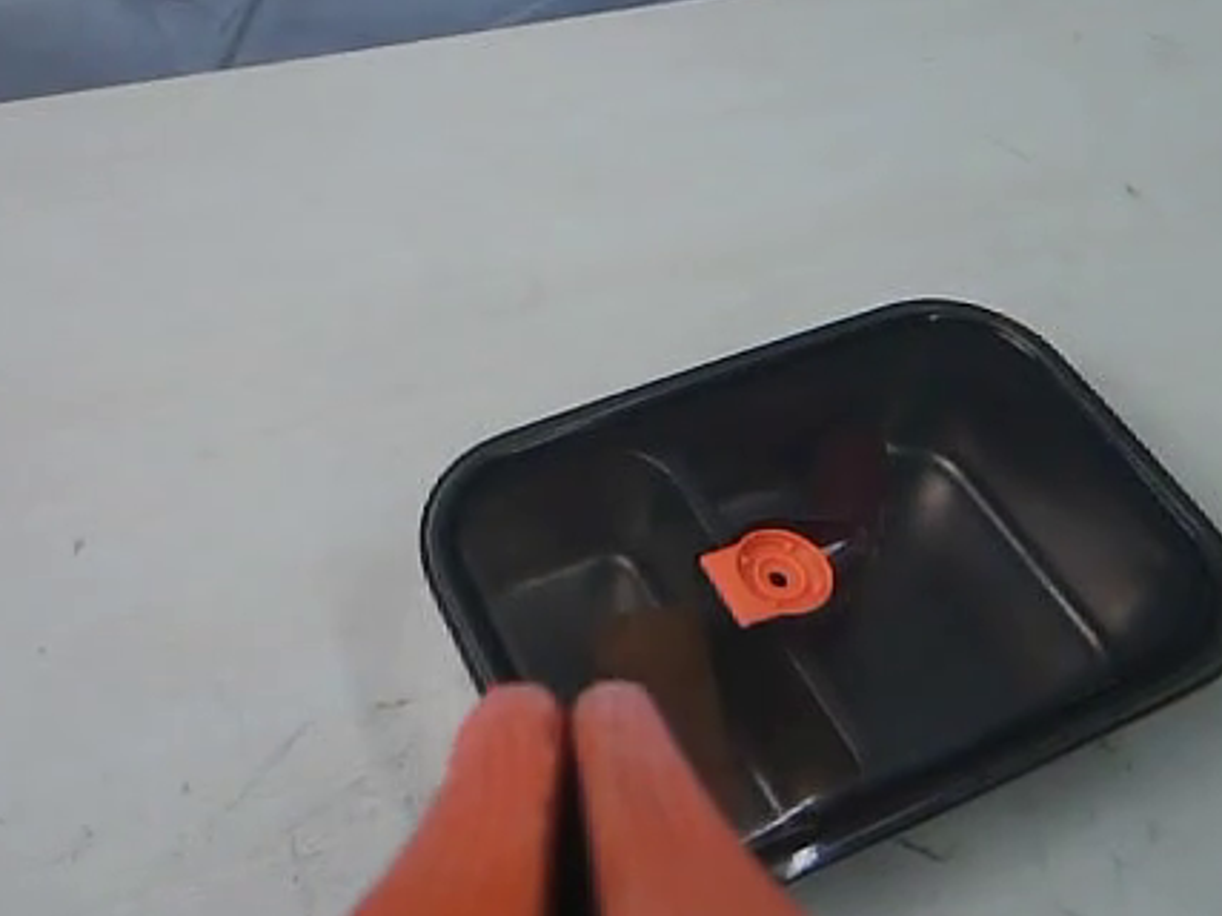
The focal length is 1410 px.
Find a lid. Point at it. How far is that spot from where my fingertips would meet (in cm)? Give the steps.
Where the fingertips would meet: at (570, 798), depth ~ 12.0 cm
Lid: at (1014, 576), depth ~ 48.1 cm
Forward = object depth - fingertip depth = 48.1 - 12.0 = 36.1 cm
Right of the fingertips ~ 15.6 cm
Down from the fingertips ~ 2.1 cm
Distance = sqrt(forward**2 + right**2 + down**2) = sqrt(36.1**2 + 15.6**2 + 2.1**2) = 39.4 cm
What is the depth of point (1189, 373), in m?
0.555
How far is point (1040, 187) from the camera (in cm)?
61.9
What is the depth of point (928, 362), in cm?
48.0
